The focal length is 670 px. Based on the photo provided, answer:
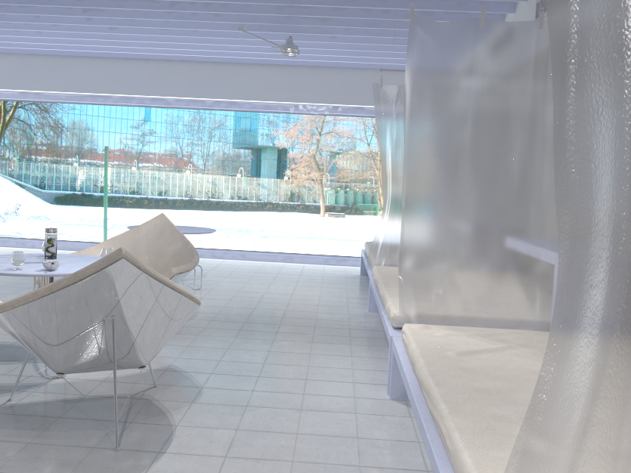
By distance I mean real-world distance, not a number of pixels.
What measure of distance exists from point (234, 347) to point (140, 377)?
0.82 metres

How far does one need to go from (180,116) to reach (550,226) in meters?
7.68

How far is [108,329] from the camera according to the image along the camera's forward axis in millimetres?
2634

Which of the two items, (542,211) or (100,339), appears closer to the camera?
(100,339)

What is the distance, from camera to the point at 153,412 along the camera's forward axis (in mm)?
2936

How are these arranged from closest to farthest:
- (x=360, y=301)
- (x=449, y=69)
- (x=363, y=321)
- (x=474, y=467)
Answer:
(x=474, y=467) → (x=449, y=69) → (x=363, y=321) → (x=360, y=301)

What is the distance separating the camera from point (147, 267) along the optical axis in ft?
8.44

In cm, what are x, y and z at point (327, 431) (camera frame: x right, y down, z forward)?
(5, 82, 282)

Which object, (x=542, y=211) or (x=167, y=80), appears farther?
(x=167, y=80)

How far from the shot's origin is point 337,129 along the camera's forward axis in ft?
32.7

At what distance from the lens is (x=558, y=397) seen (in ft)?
3.73

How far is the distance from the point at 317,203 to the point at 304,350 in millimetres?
6039

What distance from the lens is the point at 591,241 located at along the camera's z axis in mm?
1103

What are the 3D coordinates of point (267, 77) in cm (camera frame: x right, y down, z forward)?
(-59, -196, 819)

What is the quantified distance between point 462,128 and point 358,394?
140cm

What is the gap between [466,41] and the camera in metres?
3.20

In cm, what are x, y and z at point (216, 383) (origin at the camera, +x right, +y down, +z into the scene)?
(-50, 74, 339)

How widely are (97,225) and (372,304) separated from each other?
611cm

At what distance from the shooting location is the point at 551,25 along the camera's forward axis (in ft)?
3.58

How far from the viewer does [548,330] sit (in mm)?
3260

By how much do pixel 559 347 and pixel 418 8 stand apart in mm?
4640

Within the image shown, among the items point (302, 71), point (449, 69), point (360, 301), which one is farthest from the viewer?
point (302, 71)

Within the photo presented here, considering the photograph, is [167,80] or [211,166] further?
[211,166]
